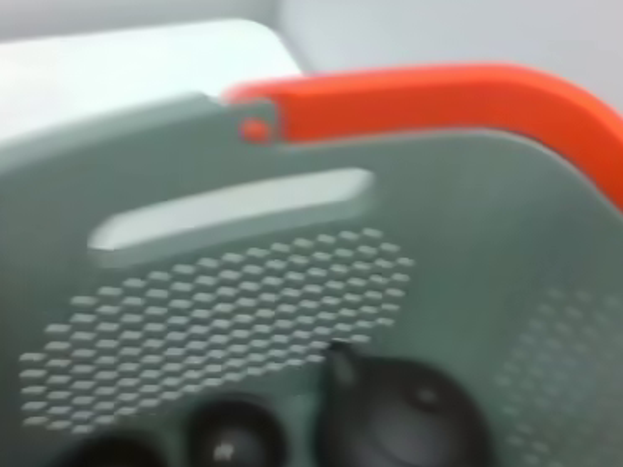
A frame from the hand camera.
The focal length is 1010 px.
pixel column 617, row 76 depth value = 43.2 centimeters.
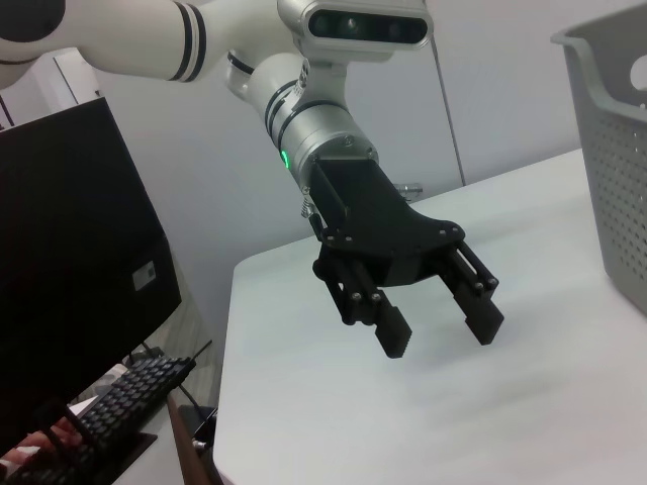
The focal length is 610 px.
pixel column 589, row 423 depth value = 35.9 centimeters.
